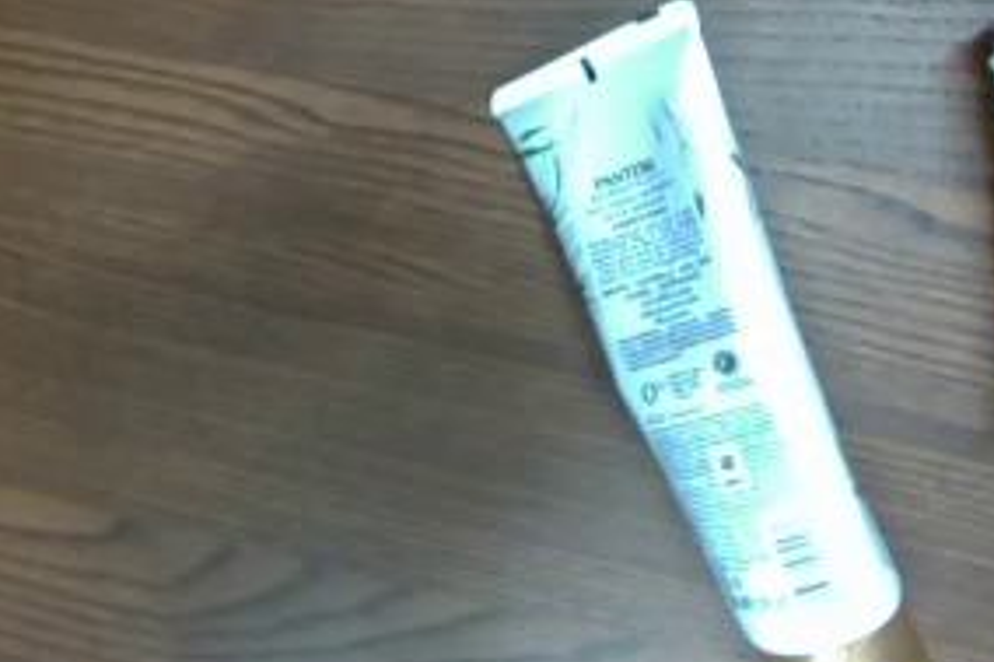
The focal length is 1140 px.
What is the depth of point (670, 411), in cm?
33.7
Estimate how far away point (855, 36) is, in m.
0.362
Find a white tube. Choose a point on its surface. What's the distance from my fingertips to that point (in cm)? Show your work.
Where the fingertips would meet: pixel (406, 574), depth ≈ 9.5 cm
White tube: pixel (617, 127), depth ≈ 34.9 cm
Forward = object depth - fingertip depth = 34.9 - 9.5 = 25.4 cm
Right of the fingertips ≈ 6.2 cm
Down from the fingertips ≈ -4.7 cm
Distance = √(forward² + right² + down²) = √(25.4² + 6.2² + (-4.7)²) = 26.6 cm
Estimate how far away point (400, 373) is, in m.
0.386
